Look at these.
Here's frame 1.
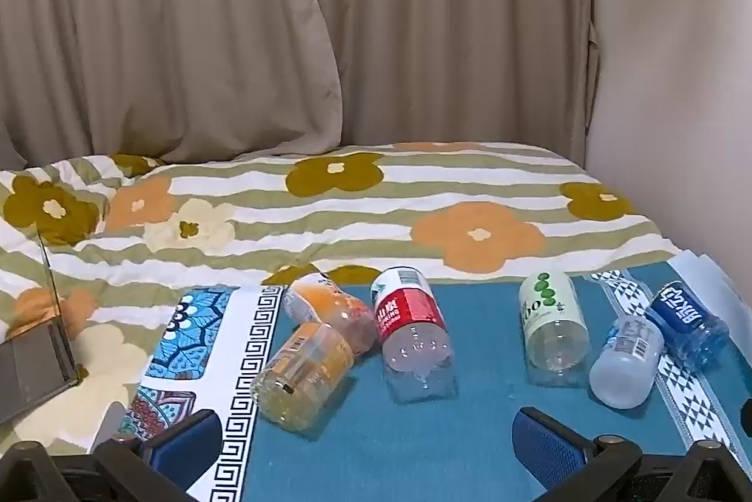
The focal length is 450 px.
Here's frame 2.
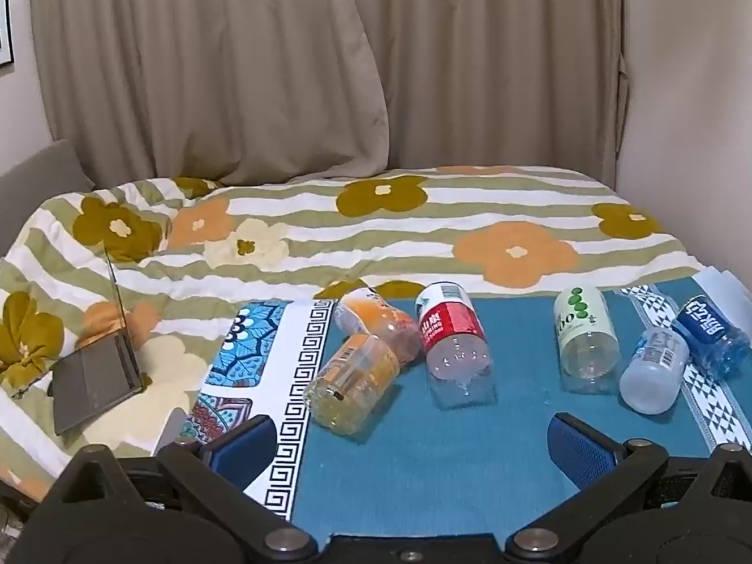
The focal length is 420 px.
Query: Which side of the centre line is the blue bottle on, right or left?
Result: right
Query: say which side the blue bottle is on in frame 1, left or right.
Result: right
